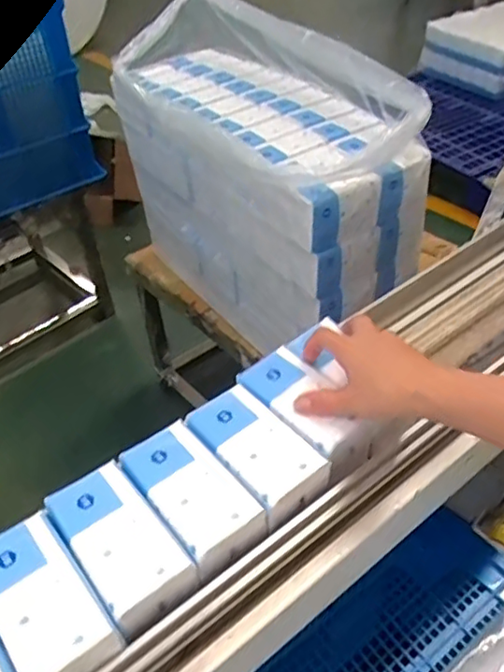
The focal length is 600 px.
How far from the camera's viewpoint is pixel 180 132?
3.402 ft

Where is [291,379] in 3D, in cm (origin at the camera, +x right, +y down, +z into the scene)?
(3.7, 4.1, 56.8)

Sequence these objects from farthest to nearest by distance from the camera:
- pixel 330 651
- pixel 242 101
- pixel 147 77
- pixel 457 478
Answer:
pixel 147 77, pixel 242 101, pixel 330 651, pixel 457 478

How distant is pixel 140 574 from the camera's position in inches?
16.91

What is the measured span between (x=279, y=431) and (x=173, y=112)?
27.04 inches

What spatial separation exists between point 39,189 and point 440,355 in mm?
1400

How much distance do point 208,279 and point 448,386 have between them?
923 millimetres

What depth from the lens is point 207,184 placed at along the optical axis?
1.104 m

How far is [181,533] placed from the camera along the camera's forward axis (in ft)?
1.487

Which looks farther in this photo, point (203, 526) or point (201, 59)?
point (201, 59)

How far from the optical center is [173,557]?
0.437 metres

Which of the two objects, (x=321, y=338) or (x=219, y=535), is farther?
(x=321, y=338)

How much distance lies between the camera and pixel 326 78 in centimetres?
106.6

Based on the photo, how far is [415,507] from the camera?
62.8 centimetres

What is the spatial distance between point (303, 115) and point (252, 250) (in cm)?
25.4

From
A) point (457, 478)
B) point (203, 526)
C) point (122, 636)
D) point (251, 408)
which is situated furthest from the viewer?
point (457, 478)

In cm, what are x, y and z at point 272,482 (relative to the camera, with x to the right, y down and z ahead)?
(1.6, 11.7, 48.1)

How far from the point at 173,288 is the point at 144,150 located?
329 mm

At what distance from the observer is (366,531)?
1.757ft

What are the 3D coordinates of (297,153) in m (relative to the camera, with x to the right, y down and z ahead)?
(0.073, -0.290, 0.967)

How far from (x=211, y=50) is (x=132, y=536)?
1.149 metres

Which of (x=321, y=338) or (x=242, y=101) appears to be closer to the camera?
(x=321, y=338)

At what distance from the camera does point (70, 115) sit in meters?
1.706
